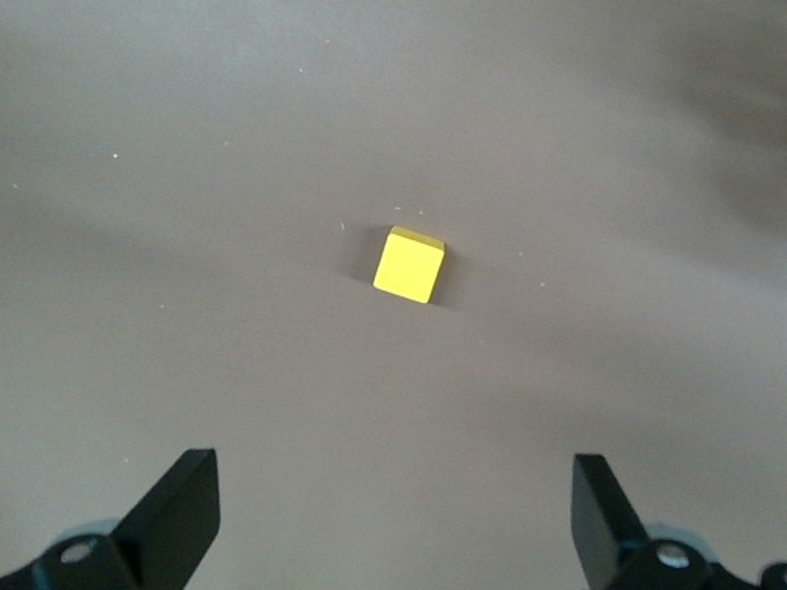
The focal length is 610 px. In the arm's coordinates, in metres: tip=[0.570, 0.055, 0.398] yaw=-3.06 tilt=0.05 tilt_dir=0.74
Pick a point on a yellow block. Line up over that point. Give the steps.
Yellow block: pixel (411, 255)
Spot straight below the gripper: (440, 258)
Gap right in the image ≈ -0.025 m
Gap up in the image ≈ 0.003 m
Image right, in the arm's axes = (cos(yaw), sin(yaw)) = (cos(-3.06), sin(-3.06)) = (-0.997, -0.082)
Image up, in the arm's axes = (-sin(yaw), cos(yaw)) = (0.082, -0.997)
Move = gap right · image right + gap up · image up = -0.025 · (-0.997, -0.082) + 0.003 · (0.082, -0.997) = (0.025, -0.001) m
New position = tip + move = (0.570, 0.055) + (0.025, -0.001) = (0.595, 0.054) m
Length of the move = √(0.025² + (-0.001)²) = 0.025 m
Already lined up (within 0.02 m)? 0.025 ≥ 0.02, so no
